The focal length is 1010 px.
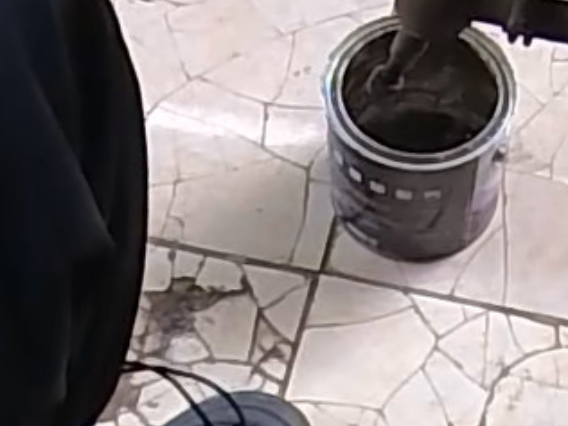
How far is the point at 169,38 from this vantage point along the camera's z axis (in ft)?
3.290

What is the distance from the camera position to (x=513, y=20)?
0.481 metres

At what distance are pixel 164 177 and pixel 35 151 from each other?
1.643 feet

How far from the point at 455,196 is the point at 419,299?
11.4 centimetres

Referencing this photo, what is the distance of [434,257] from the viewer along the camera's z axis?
2.832 feet

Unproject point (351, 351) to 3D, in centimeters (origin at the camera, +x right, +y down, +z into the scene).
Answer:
(5.6, 11.2, 82.9)

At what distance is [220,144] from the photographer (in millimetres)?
940

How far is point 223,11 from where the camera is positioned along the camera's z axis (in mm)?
1016

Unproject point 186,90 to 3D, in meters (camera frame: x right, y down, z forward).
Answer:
(-0.092, -0.117, 0.973)

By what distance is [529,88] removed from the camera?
36.66 inches

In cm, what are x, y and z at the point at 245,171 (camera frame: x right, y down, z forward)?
(-3.4, -3.8, 92.3)

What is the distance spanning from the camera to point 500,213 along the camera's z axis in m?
0.873

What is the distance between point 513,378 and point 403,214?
6.20 inches

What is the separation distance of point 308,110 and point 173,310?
0.232m

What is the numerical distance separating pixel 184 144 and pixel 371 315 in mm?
238

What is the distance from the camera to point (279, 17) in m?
1.007

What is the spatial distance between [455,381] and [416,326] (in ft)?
0.188

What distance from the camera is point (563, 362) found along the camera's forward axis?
0.808m

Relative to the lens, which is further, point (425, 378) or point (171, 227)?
point (171, 227)
